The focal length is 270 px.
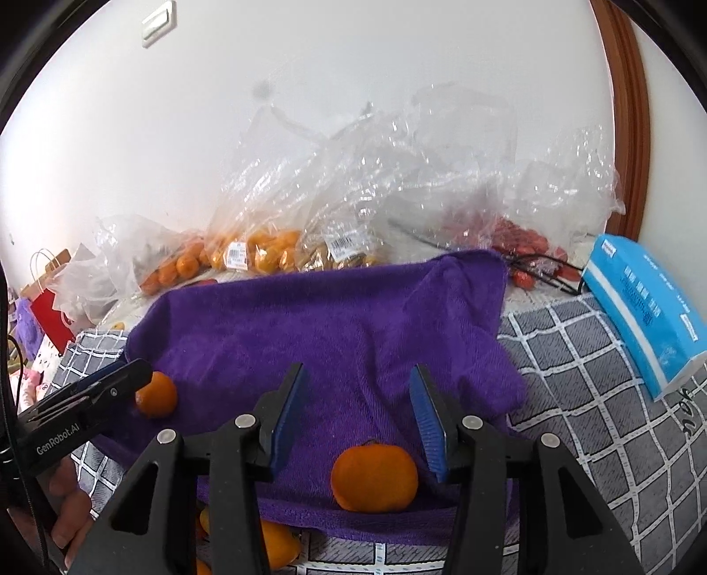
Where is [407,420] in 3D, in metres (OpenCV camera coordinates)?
(0.030, 0.075, 0.159)

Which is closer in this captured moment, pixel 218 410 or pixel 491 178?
pixel 218 410

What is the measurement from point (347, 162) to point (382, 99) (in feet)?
0.40

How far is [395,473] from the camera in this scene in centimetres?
10.5

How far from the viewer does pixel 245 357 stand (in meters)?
0.23

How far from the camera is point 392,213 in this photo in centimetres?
26.8

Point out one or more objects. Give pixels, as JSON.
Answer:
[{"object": "grey checked cloth", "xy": [596, 398]}, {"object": "blue tissue pack", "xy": [645, 305]}]

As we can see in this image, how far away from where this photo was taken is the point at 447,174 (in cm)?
21.6

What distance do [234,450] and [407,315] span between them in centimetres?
17.9

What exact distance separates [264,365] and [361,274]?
4.70 inches

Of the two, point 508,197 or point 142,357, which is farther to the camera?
point 508,197

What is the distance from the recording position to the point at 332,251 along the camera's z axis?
11.98 inches

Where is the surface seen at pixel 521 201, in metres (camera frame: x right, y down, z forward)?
(0.213, -0.131, 0.293)

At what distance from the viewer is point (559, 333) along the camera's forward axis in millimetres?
187

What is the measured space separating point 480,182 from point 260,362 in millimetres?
251

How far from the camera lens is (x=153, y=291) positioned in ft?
1.19

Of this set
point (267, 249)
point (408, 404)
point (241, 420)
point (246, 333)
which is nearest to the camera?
point (241, 420)

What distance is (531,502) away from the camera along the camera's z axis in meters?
0.04
